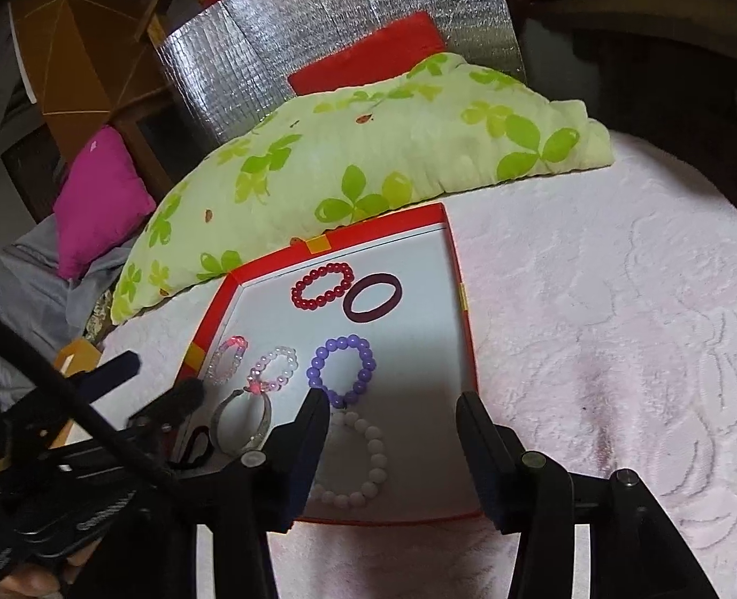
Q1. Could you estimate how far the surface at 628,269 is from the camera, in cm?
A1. 20.5 centimeters

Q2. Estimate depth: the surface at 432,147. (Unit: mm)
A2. 333 millimeters

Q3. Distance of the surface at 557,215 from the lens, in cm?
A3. 27.9 centimeters

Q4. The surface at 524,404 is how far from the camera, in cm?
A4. 17.7 centimeters

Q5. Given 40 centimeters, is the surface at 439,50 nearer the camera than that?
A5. no

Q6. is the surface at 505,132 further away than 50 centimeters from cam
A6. no

